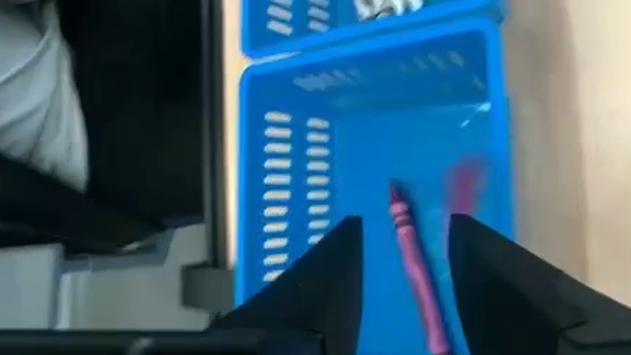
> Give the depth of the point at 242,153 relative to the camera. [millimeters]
199 mm
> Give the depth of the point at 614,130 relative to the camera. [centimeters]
15.9 cm
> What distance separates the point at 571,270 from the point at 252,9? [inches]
6.6 in
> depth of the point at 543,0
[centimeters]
17.6 cm
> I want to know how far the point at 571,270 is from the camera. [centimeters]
16.7 cm
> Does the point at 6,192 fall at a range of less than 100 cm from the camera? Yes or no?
yes
